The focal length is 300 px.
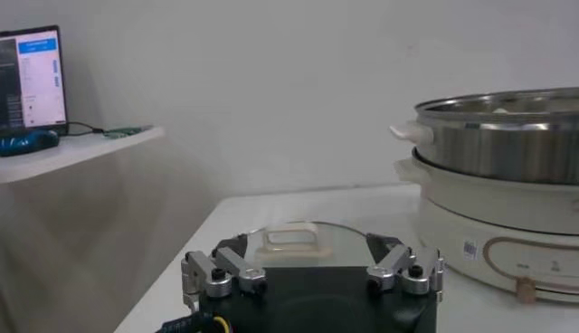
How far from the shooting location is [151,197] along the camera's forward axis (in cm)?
84.7

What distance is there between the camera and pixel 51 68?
712 millimetres

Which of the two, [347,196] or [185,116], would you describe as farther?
[185,116]

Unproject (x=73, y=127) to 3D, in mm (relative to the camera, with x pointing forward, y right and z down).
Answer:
(784, -583, -112)

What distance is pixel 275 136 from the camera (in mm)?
764

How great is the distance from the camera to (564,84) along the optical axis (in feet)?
2.170

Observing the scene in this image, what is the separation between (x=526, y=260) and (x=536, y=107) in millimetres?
301

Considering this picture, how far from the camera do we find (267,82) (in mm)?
729

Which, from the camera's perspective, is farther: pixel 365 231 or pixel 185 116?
pixel 185 116

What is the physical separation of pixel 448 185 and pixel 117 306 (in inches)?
41.54

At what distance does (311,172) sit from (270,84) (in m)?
0.245

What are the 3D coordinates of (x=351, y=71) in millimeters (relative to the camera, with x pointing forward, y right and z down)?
(701, 140, -230)

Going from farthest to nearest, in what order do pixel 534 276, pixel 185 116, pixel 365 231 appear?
pixel 185 116 → pixel 365 231 → pixel 534 276

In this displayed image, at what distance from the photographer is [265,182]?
80.1 cm

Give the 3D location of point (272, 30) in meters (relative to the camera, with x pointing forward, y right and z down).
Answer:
(0.695, -0.046, -0.326)

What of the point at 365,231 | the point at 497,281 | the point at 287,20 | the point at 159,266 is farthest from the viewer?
the point at 159,266

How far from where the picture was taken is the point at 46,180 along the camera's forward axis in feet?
2.844

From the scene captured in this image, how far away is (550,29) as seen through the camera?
2.081ft

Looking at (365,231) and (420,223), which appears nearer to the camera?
(420,223)

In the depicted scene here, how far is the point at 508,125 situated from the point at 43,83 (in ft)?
3.072

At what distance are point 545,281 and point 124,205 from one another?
938 mm

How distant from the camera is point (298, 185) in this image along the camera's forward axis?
793 millimetres

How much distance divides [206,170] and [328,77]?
40.3 centimetres
